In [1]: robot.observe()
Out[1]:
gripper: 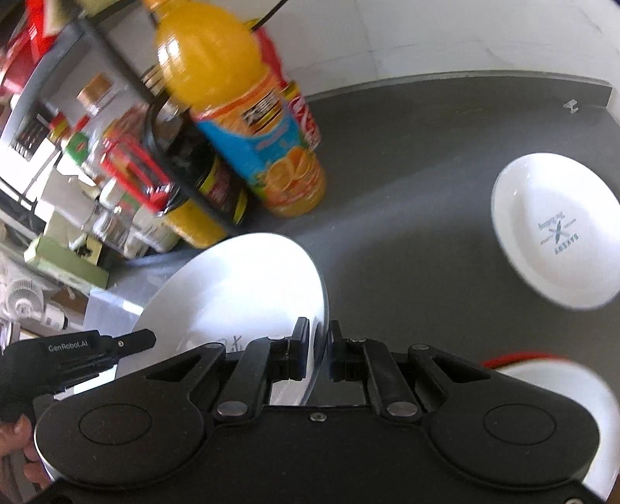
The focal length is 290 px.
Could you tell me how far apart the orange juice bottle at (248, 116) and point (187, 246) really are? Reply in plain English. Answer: Point (187, 246) lies at a distance from the orange juice bottle at (248, 116) of about 228mm.
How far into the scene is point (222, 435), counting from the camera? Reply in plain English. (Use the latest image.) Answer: From the lens, point (222, 435) is about 47mm away.
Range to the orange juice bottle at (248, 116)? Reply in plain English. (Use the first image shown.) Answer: Along the camera's viewing axis, the orange juice bottle at (248, 116) is 206mm out.
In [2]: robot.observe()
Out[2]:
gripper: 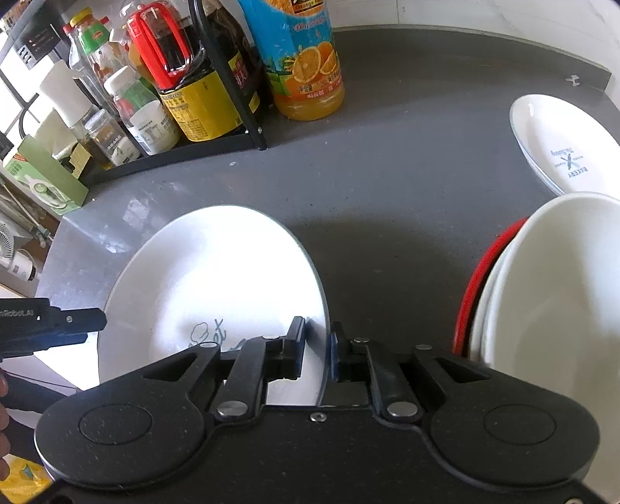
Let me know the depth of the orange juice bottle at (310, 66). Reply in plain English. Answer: The estimated depth of the orange juice bottle at (310, 66) from the camera is 234mm.
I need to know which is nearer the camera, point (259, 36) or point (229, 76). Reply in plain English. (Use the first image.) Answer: In the depth comparison of point (259, 36) and point (229, 76), the closer one is point (229, 76).
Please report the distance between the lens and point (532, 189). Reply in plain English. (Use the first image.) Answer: The camera sees point (532, 189) at a depth of 241mm.
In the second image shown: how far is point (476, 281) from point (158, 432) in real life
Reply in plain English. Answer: Between point (158, 432) and point (476, 281), the distance is 133mm.
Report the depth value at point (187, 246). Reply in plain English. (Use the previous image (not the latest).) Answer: In camera coordinates, point (187, 246) has a depth of 369mm.
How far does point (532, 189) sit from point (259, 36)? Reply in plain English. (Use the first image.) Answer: The Euclidean distance from point (259, 36) to point (532, 189) measures 336mm.
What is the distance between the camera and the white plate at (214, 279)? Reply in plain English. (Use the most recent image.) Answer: The estimated depth of the white plate at (214, 279) from the camera is 198mm.
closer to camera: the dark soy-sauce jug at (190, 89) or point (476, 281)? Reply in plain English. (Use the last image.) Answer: Of the dark soy-sauce jug at (190, 89) and point (476, 281), the camera is closer to point (476, 281).
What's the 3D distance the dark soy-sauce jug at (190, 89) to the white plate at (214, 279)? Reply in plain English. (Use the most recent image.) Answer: The Euclidean distance from the dark soy-sauce jug at (190, 89) to the white plate at (214, 279) measures 185mm.
